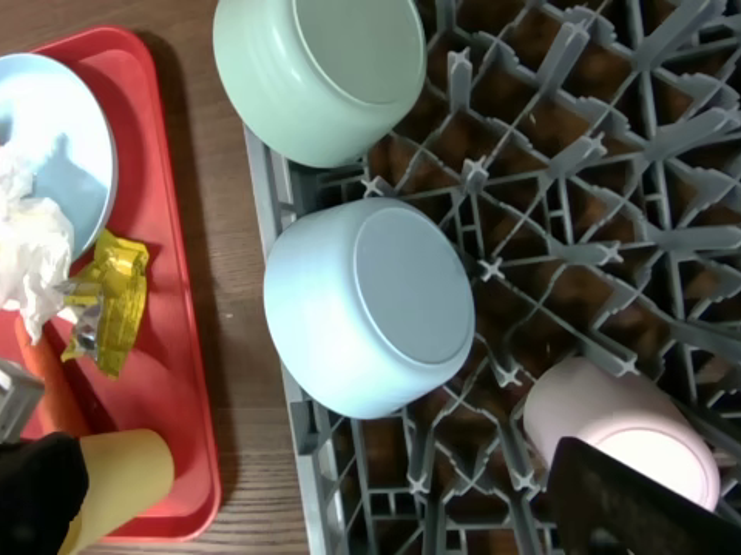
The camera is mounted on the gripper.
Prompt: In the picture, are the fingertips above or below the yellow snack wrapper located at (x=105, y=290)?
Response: below

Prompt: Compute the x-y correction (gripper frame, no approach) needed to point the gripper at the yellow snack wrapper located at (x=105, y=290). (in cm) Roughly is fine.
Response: 16 left, 10 down

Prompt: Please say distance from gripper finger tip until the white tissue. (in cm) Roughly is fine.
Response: 36

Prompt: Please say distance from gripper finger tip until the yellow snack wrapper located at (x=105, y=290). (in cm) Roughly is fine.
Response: 33

